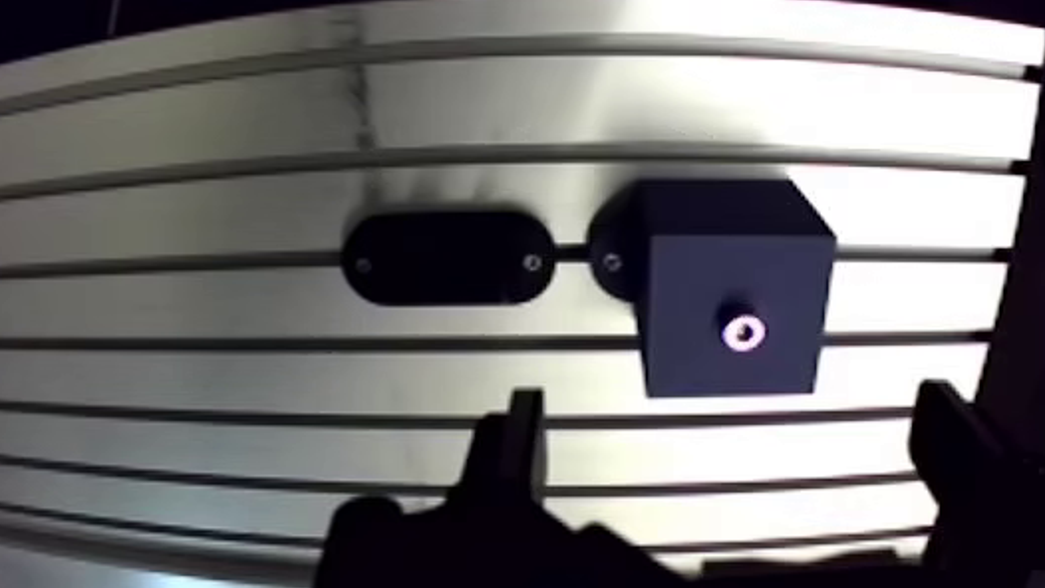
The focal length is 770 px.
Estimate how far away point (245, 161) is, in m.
0.34
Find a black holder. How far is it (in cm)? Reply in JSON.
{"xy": [446, 259], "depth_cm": 35.0}
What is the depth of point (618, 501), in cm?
44.2
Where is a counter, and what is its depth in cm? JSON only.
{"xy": [195, 116], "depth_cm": 32.7}
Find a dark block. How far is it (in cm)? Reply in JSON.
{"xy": [724, 265], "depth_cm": 29.5}
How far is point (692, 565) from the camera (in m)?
0.47
